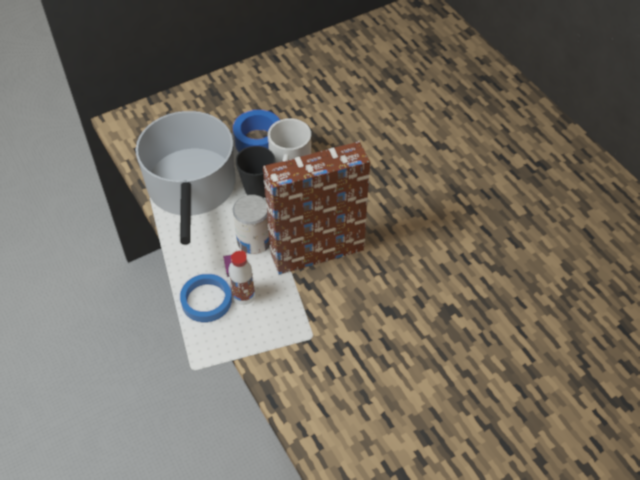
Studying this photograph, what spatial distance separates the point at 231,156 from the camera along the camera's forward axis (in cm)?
171.4

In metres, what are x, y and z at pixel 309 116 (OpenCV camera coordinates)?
(-0.025, -0.289, 1.924)

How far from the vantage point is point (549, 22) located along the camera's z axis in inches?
72.68

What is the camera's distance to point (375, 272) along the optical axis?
1661mm

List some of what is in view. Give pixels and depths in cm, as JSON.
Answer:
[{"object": "cup", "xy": [254, 165], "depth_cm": 177.5}, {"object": "can", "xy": [251, 224], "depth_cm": 160.1}]

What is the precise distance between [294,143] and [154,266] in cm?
86.5

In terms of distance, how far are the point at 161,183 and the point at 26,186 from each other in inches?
47.84

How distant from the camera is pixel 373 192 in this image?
178.6 centimetres

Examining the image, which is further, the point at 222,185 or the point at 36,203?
the point at 36,203

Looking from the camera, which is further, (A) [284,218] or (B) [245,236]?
(B) [245,236]

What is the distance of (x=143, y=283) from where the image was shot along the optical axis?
2473mm

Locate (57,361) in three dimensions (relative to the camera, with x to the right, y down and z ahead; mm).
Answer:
(-740, 342, 2316)

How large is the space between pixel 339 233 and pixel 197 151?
43.6 cm

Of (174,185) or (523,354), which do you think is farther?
(174,185)

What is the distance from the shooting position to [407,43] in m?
2.08

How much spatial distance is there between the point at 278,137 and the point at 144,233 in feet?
2.65

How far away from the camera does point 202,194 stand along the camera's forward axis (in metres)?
1.70

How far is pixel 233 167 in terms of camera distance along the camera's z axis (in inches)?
69.04
